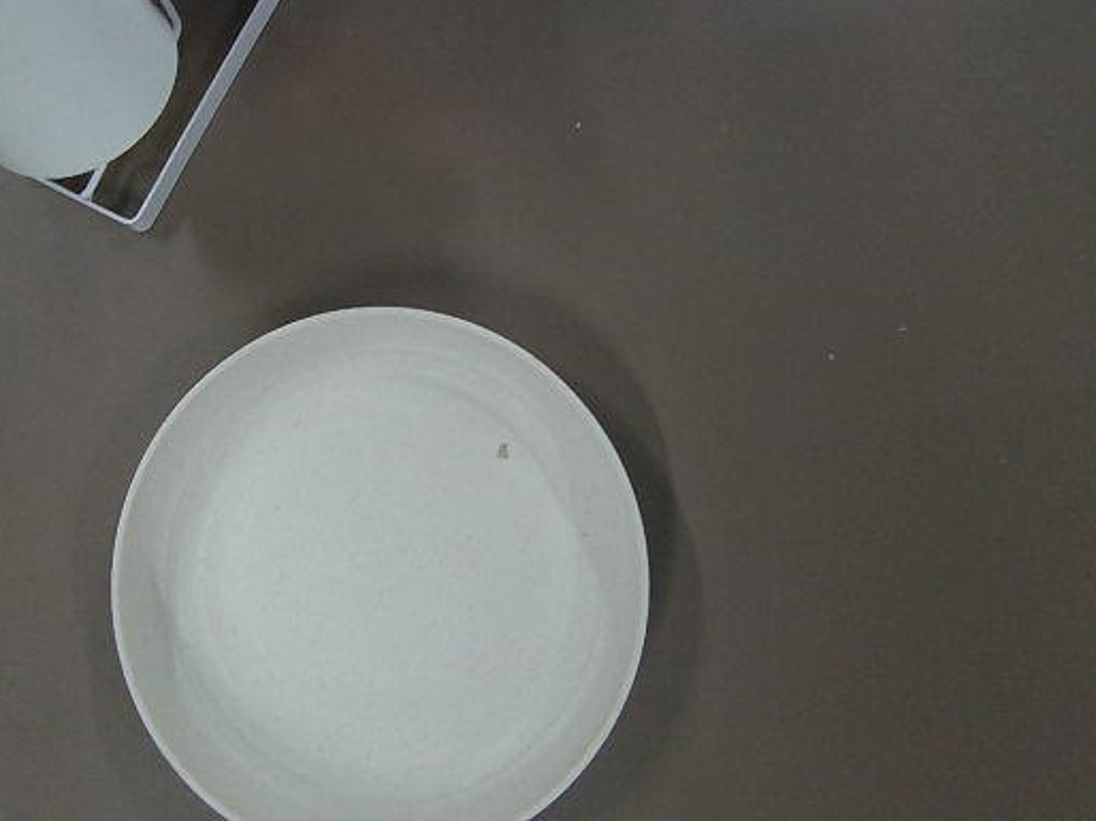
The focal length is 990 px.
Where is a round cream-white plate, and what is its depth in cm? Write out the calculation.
Pixel: (380, 566)
Endpoints: (114, 564), (649, 564)
Size in pixels = 649 - 114 = 535 px
Real size: about 19.8 cm
Depth = focal length * real size / size in pixels = 990 * 19.8 / 535 = 36.6 cm
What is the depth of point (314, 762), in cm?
37.5
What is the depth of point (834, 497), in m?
0.38
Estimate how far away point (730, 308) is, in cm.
39.7
